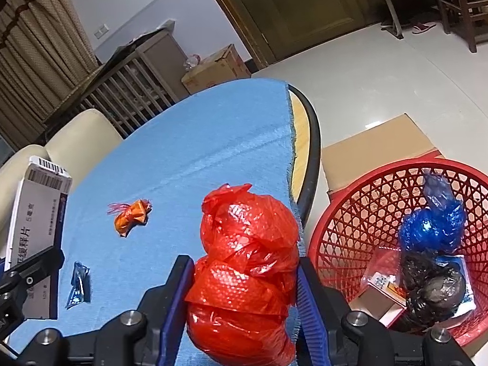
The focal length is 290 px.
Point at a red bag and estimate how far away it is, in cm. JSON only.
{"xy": [247, 278], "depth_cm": 9.5}
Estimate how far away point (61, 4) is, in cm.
215.3
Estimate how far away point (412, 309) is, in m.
0.26
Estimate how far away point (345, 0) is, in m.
2.08
